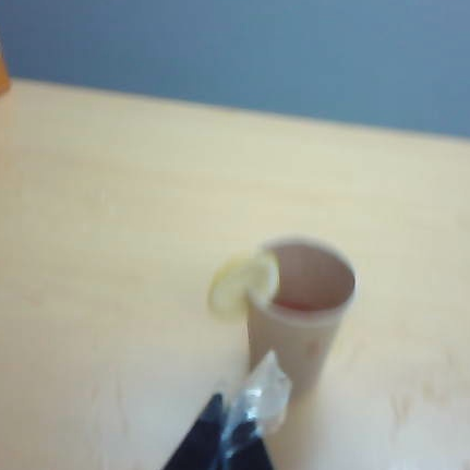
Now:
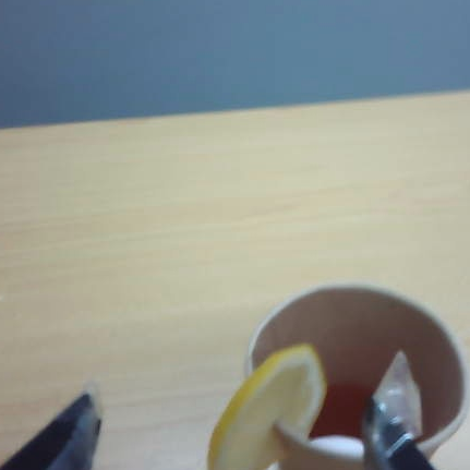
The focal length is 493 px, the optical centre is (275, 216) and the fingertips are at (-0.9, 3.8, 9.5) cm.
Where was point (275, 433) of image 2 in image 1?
[245, 298]
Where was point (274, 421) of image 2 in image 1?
[246, 289]
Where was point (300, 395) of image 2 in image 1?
[263, 282]
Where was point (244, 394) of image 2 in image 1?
[233, 266]
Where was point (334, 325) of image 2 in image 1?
[301, 266]
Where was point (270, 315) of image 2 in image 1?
[265, 246]
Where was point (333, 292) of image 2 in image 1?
[304, 246]
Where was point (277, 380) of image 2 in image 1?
[251, 266]
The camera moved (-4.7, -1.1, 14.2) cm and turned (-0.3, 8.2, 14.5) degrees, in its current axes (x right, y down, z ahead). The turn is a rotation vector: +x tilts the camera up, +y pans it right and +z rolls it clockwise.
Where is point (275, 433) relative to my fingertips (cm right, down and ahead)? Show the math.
Same point in image 1: (245, 298)
Lens distortion: small
Without the rotation = (245, 298) rotated by (0.3, -8.2, -14.5) degrees = (196, 311)
Parallax in y = 311 - 433 = -122 px
Pixels from centre = 311 - 216 = 95 px
Depth = (focal length · move down - pixels from centre · move ahead) / parallax = (493 · (-1.1) - 95 · 14.2) / (-122) = (-542.3 - 1349) / (-122) = -1891.3 / (-122) = 15.5 cm
Right of the camera = (x - centre x) · depth / focal length = (275 - 275) · 15.5 / 493 = 0.0 cm
Down from the camera = (y - centre y) · depth / focal length = (433 - 216) · 15.5 / 493 = 6.8 cm
Offset = (right, down, depth) - fingertips = (0.0, 6.8, 15.5) - (-0.9, 3.8, 9.5) = (0.9, 3.0, 6.0) cm
If I closed now, would that point be between the fingertips? no
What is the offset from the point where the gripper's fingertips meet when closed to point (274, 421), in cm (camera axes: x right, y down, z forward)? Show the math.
Same point in image 1: (246, 289)
Lens distortion: small
Without the rotation = (246, 289) rotated by (0.3, -8.2, -14.5) degrees = (194, 302)
Parallax in y = 302 - 421 = -119 px
Pixels from centre = 302 - 216 = 86 px
Depth = (focal length · move down - pixels from centre · move ahead) / parallax = (493 · (-1.1) - 86 · 14.2) / (-119) = (-542.3 - 1221.2) / (-119) = -1763.5 / (-119) = 14.8 cm
Right of the camera = (x - centre x) · depth / focal length = (274 - 275) · 14.8 / 493 = 0.0 cm
Down from the camera = (y - centre y) · depth / focal length = (421 - 216) · 14.8 / 493 = 6.2 cm
Offset = (right, down, depth) - fingertips = (0.0, 6.2, 14.8) - (-0.9, 3.8, 9.5) = (0.9, 2.4, 5.3) cm
If I closed now, would that point be between the fingertips? no
